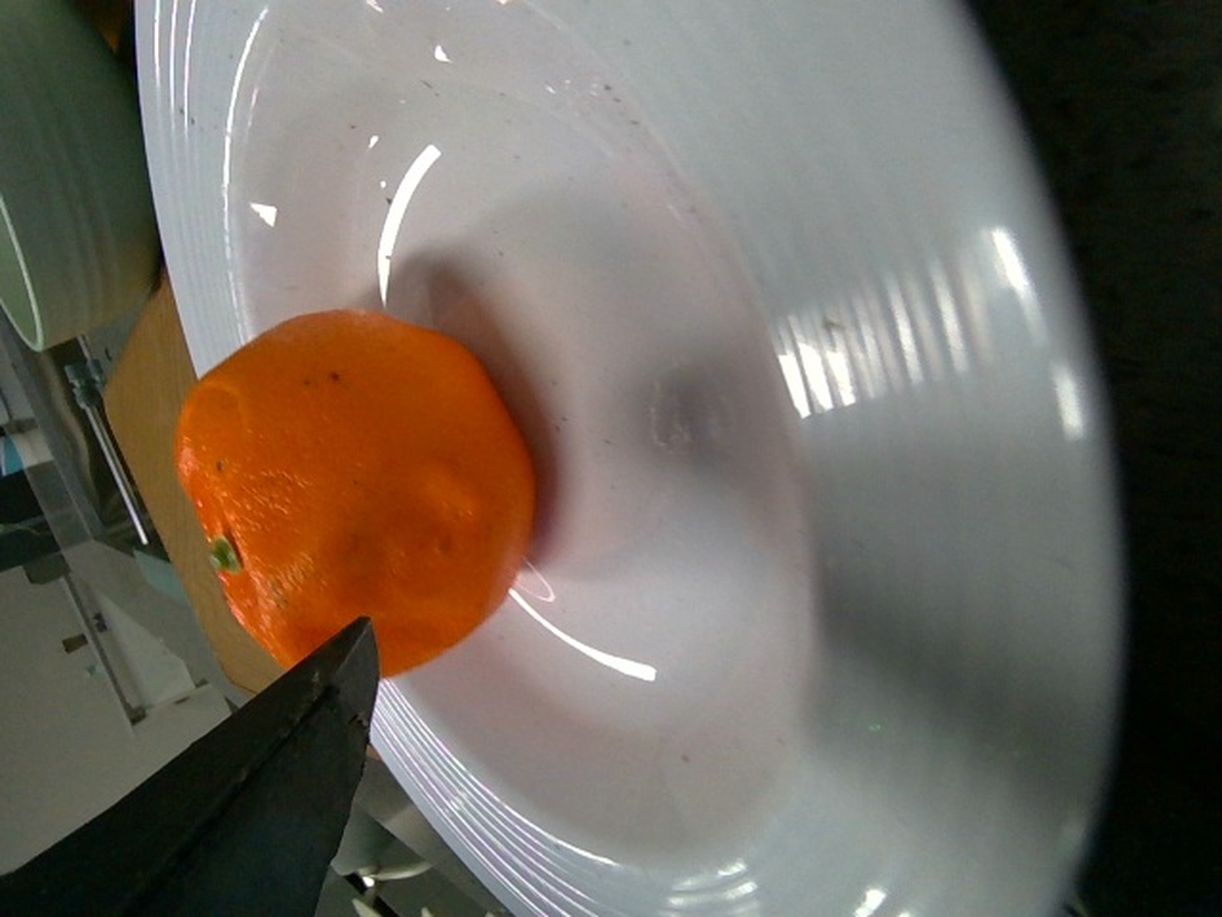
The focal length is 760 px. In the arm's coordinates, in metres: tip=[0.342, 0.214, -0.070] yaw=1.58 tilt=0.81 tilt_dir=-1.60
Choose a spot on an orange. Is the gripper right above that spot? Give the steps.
Orange: at (354, 459)
Spot straight below the gripper: (770, 572)
Error right in the image ~ -0.063 m
Error up in the image ~ 0.007 m
Image right, in the arm's axes = (cos(yaw), sin(yaw)) = (cos(1.58), sin(1.58)) = (-0.009, 1.000)
Image up, in the arm's axes = (-sin(yaw), cos(yaw)) = (-1.000, -0.009)
Move = error right * image right + error up * image up = -0.063 * (-0.009, 1.000) + 0.007 * (-1.000, -0.009) = (-0.006, -0.063) m
Goal = tip + move = (0.342, 0.214) + (-0.006, -0.063) = (0.336, 0.151) m
Length of the move = sqrt((-0.006)**2 + (-0.063)**2) = 0.063 m
Lined up (within 0.02 m)? 0.063 >= 0.02, so no
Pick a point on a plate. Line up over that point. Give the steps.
Plate: at (898, 463)
Spot straight below the gripper: (770, 572)
Error right in the image ~ 0.022 m
Error up in the image ~ 0.034 m
Image right, in the arm's axes = (cos(yaw), sin(yaw)) = (cos(1.58), sin(1.58)) = (-0.009, 1.000)
Image up, in the arm's axes = (-sin(yaw), cos(yaw)) = (-1.000, -0.009)
Move = error right * image right + error up * image up = 0.022 * (-0.009, 1.000) + 0.034 * (-1.000, -0.009) = (-0.034, 0.022) m
Goal = tip + move = (0.342, 0.214) + (-0.034, 0.022) = (0.308, 0.236) m
Length of the move = sqrt((-0.034)**2 + 0.022**2) = 0.040 m
Lined up before moving (within 0.02 m)? 0.040 >= 0.02, so no
